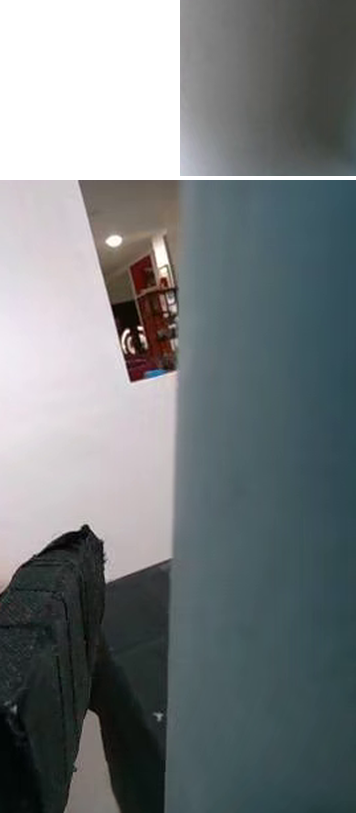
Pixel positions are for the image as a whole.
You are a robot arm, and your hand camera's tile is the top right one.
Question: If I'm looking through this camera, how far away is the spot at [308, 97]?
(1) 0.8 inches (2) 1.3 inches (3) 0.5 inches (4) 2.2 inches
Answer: (4)

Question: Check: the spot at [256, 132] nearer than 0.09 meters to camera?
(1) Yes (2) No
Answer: (1)

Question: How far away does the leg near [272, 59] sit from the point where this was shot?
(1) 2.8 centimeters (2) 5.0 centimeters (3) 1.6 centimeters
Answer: (2)

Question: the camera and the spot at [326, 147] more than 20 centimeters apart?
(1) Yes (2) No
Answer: (2)

